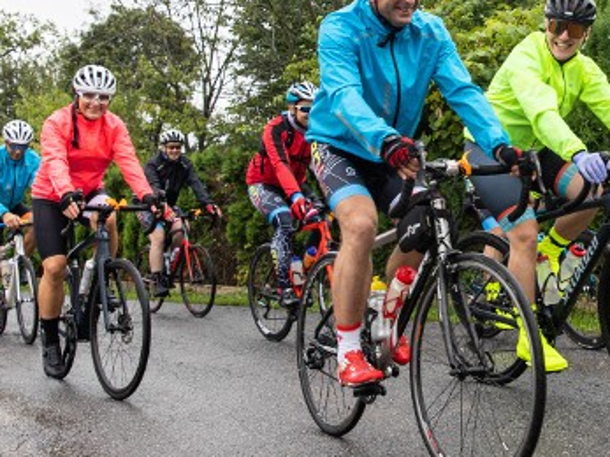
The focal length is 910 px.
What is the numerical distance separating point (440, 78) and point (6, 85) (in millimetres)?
63001

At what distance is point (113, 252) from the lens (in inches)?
250

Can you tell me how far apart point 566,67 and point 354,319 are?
2.28 metres

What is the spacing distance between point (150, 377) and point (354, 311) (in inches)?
111

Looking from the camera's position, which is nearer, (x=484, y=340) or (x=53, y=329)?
(x=484, y=340)

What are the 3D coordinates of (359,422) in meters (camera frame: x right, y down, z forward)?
(0.28, 1.00, 4.68)

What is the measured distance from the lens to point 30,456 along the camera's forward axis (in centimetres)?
447

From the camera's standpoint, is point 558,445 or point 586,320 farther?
point 586,320

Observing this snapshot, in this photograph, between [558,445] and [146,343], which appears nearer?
[558,445]

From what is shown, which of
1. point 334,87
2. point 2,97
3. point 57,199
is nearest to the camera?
point 334,87

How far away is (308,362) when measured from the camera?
4.69 meters

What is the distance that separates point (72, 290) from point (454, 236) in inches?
134

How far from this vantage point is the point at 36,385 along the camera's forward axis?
6.37 metres

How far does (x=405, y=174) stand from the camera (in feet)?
11.3

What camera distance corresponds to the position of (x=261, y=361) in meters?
6.93

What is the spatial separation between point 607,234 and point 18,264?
636cm

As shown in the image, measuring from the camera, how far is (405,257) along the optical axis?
4.13 m

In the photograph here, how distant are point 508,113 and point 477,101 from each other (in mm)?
1431

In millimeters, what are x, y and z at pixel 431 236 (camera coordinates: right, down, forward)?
(536, 33, 3824)

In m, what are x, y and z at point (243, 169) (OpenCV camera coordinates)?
(-0.83, -0.80, 12.34)

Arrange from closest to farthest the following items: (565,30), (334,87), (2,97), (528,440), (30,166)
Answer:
(528,440)
(334,87)
(565,30)
(30,166)
(2,97)

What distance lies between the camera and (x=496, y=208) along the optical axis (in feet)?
17.4

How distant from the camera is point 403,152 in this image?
11.2 ft
